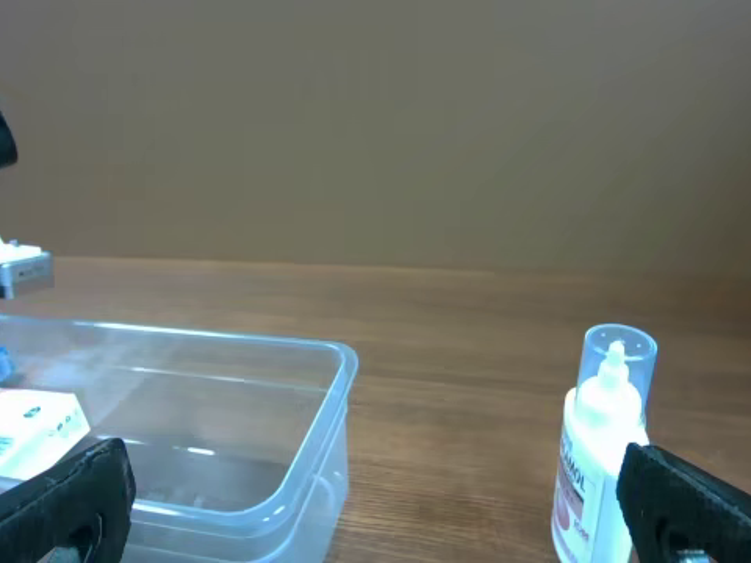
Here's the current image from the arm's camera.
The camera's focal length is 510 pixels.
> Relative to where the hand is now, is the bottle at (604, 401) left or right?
right
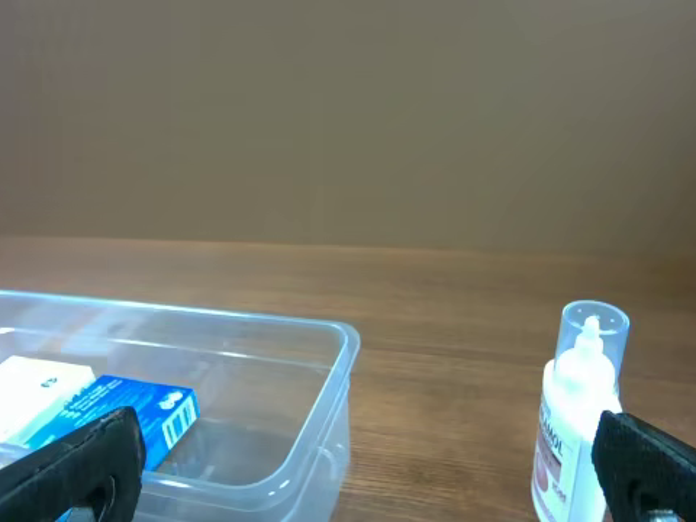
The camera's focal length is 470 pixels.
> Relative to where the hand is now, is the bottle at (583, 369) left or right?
right
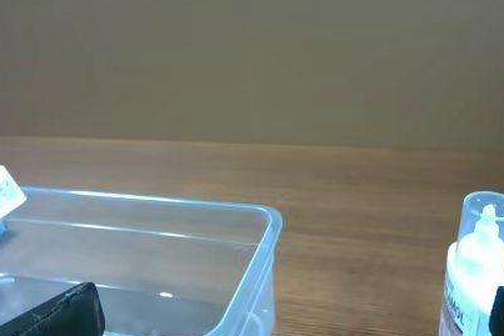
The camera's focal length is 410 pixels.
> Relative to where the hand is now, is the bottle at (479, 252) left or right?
right
